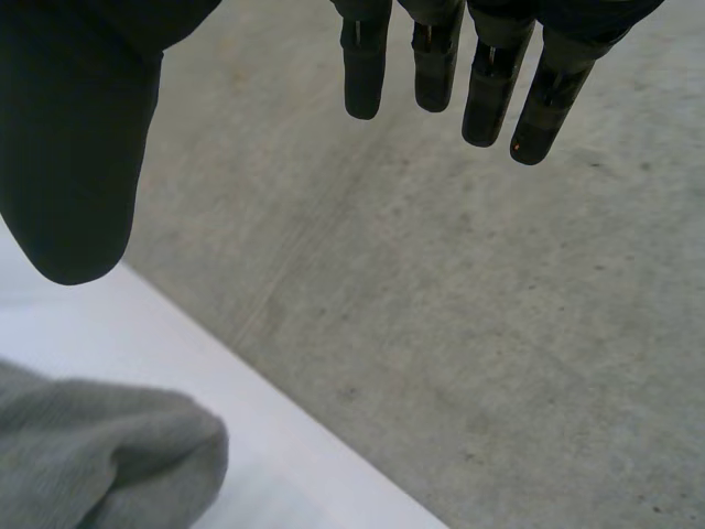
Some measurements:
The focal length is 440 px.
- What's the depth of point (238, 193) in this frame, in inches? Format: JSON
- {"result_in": 29.7}
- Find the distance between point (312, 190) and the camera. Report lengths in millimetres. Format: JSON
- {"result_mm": 722}
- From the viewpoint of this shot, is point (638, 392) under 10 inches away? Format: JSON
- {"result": false}
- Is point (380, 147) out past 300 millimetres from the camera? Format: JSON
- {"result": true}
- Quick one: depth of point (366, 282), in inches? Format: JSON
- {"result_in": 27.5}
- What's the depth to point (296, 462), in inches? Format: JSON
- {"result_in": 23.4}
